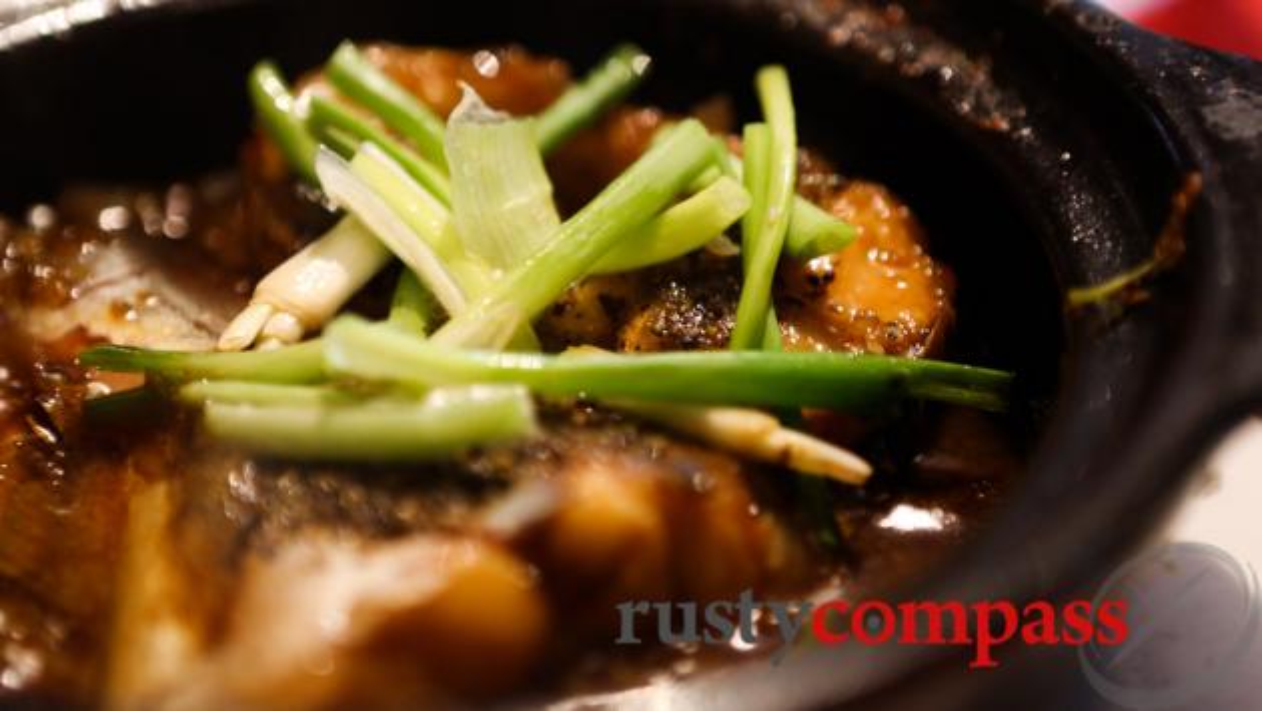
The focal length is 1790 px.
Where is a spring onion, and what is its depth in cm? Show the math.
Position in the image: (668, 371)
Endpoints: (325, 353), (1004, 389)
Apparent size = √((1004 − 325)² + (389 − 353)²) = 680 px
True size ≈ 8.0 cm
Distance = focal length × true size ÷ apparent size = 1790 × 8.0 ÷ 680 = 21.1 cm
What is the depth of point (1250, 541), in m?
0.225
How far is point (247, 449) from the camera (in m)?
0.208
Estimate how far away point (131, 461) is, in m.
0.238
